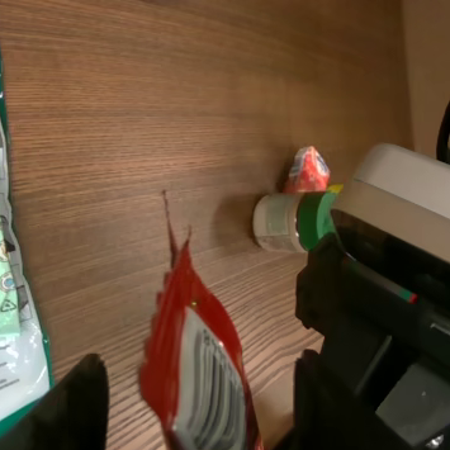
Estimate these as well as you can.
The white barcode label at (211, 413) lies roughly three centimetres from the fingertips.
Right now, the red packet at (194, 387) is three centimetres from the gripper tips.
